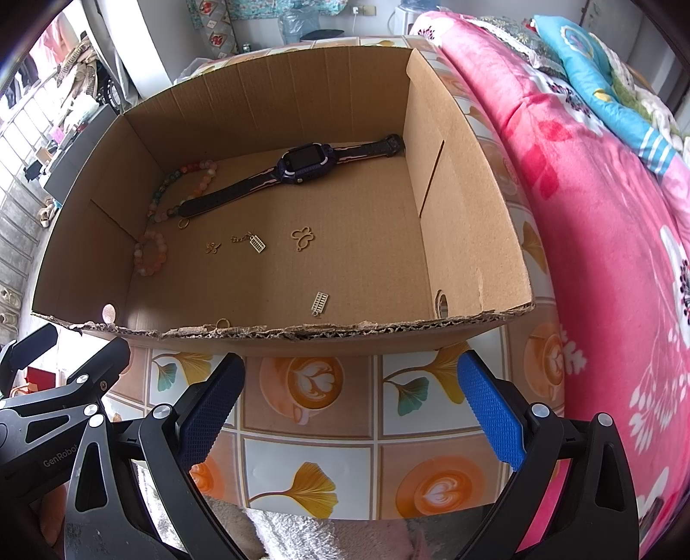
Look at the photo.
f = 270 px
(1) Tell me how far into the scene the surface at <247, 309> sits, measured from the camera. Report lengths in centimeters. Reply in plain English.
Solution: The distance between the camera and the surface at <247, 309> comes out to 18.8 cm.
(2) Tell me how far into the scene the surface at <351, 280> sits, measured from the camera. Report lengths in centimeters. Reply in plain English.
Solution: The distance between the camera and the surface at <351, 280> comes out to 19.4 cm.
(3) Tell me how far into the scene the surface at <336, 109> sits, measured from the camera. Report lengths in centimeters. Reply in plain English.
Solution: The distance between the camera and the surface at <336, 109> comes out to 20.7 cm.
